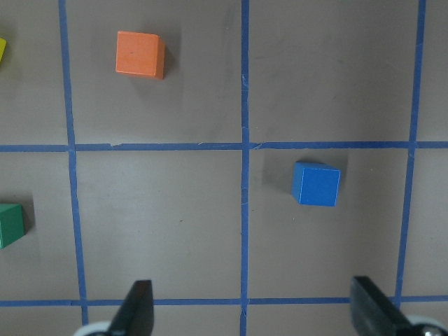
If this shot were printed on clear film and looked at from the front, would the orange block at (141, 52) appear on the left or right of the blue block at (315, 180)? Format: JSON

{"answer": "left"}

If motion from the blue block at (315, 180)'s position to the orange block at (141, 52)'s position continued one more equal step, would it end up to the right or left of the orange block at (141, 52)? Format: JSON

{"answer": "left"}

